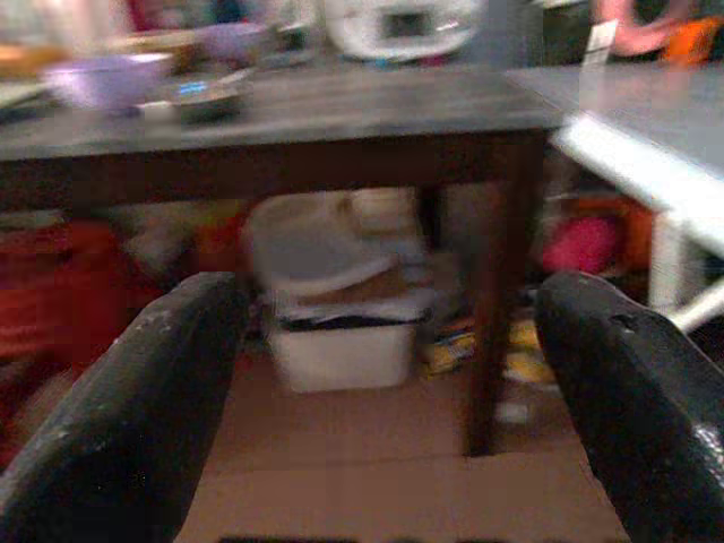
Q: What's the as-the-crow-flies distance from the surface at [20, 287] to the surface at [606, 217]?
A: 43.3 inches
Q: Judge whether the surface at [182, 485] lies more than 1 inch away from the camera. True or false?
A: True
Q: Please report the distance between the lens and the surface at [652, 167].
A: 14.5 inches
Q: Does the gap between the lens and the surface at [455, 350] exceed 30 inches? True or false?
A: True
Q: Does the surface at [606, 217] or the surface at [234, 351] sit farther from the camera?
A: The surface at [606, 217]
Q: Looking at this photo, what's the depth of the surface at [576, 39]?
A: 31.4 inches
